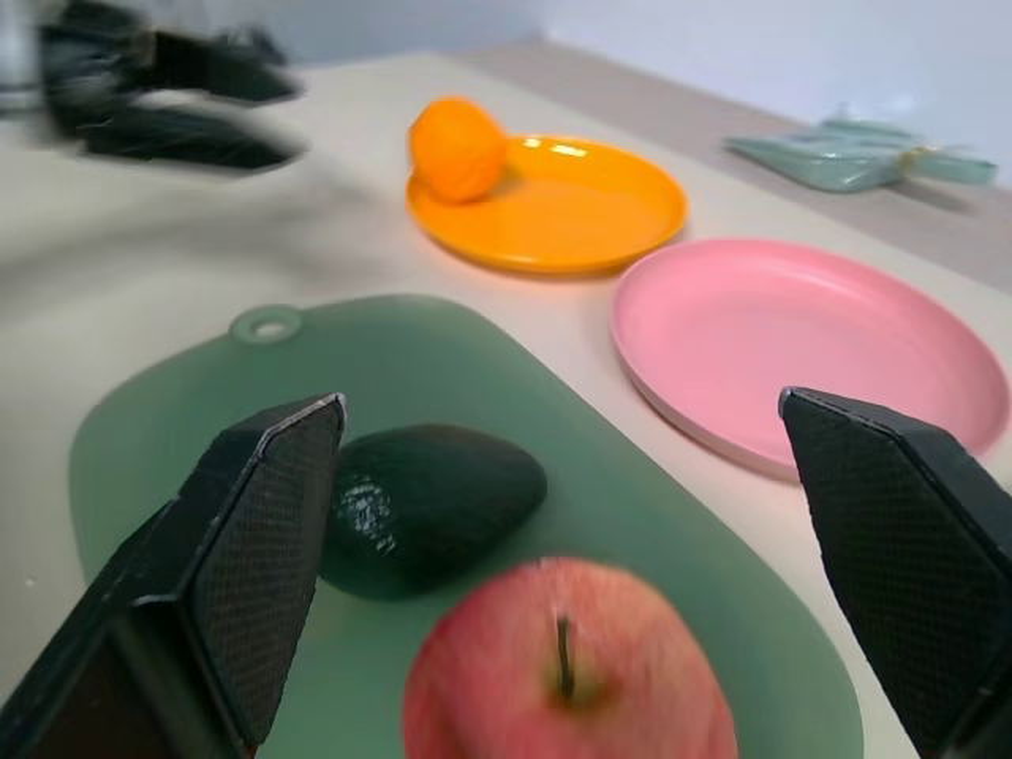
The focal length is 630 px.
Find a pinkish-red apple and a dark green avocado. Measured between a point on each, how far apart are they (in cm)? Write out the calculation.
Pinkish-red apple: at (563, 660), depth: about 14.0 cm
Dark green avocado: at (430, 497), depth: about 19.5 cm
Offset across the image: about 4.4 cm
Depth offset = 19.5 - 14.0 = 5.5 cm
Distance = sqrt(offset across the image^2 + depth offset^2) = sqrt(4.4^2 + 5.5^2) = 7.0 cm
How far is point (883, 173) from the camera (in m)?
0.507
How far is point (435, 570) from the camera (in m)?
0.196
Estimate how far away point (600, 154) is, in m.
0.497
